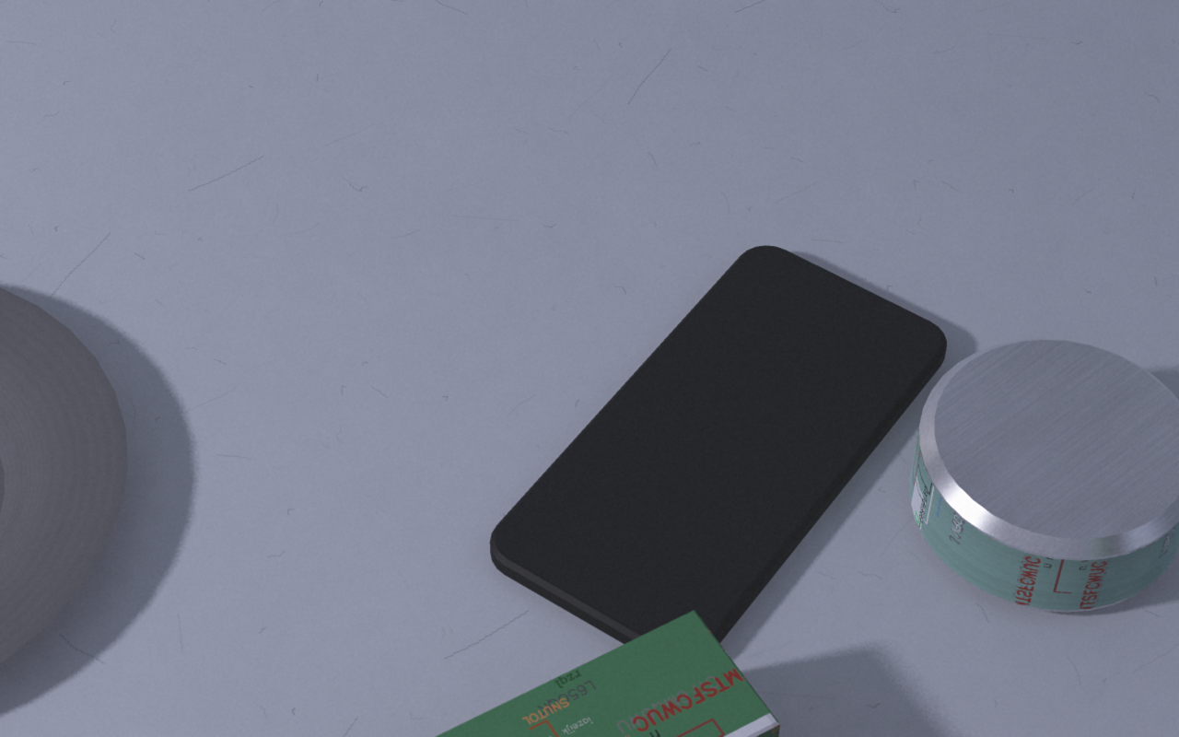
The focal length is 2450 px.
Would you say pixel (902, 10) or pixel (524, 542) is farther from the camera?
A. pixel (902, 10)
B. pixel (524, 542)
A.
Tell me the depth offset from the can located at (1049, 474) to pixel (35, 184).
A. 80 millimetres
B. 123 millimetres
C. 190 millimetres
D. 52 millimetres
B.
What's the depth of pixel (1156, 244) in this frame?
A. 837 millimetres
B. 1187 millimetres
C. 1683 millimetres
A.
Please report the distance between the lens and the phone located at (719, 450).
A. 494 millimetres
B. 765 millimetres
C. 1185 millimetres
B.
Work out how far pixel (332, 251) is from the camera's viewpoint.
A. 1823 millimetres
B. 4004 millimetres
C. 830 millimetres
C.
